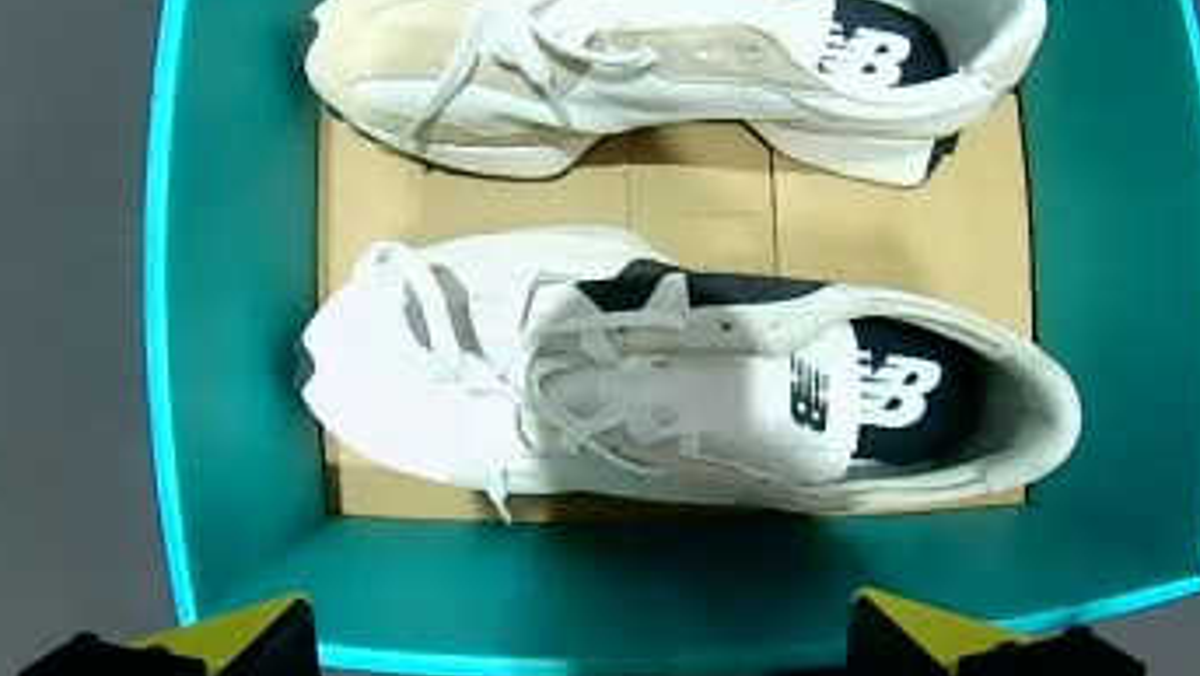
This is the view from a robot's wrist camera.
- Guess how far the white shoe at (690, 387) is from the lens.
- 23.4 centimeters
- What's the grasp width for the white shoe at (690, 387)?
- 8.1 centimeters
